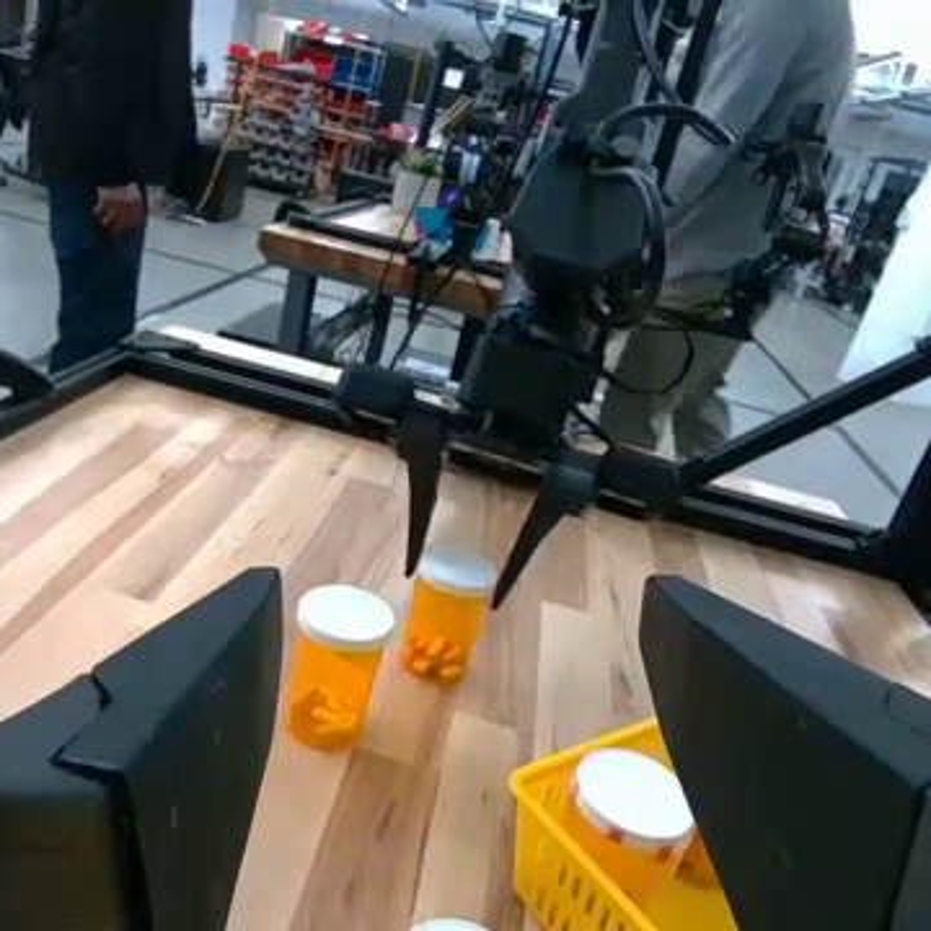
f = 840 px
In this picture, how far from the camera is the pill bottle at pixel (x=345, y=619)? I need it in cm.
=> 38.1
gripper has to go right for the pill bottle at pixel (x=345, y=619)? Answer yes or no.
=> no
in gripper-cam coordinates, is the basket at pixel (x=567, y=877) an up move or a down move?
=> down
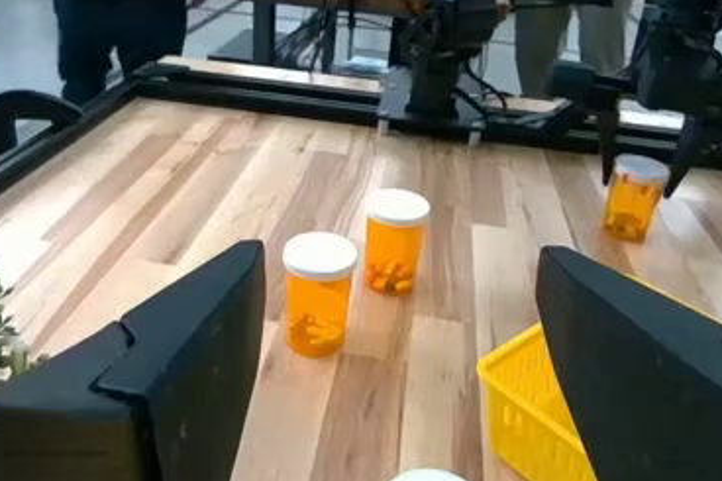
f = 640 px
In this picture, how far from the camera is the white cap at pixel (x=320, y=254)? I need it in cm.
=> 38.2
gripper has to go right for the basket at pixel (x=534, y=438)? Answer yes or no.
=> yes
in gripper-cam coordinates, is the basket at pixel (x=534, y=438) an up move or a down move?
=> down
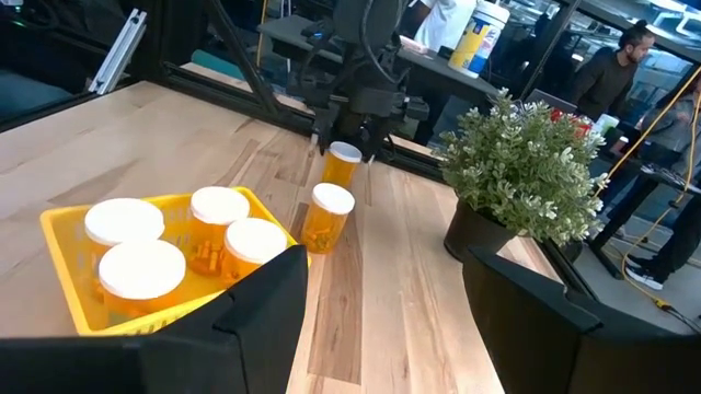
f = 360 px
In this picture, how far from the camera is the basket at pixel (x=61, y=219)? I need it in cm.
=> 23.5
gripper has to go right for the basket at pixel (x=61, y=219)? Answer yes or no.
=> no
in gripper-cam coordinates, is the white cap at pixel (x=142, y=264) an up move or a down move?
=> down
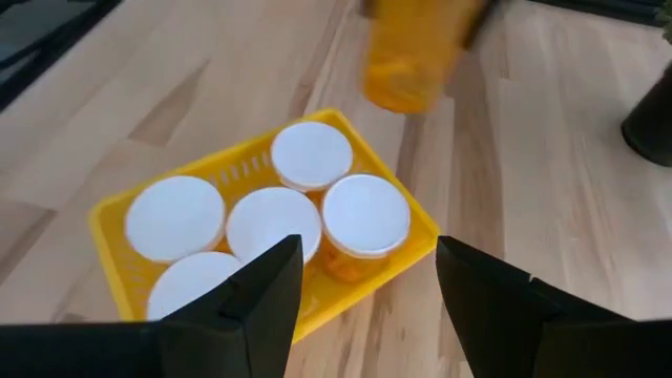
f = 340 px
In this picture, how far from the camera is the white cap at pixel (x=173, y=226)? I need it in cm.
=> 16.1
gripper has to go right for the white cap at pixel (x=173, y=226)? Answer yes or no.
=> no
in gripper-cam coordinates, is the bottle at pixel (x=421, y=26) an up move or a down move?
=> up
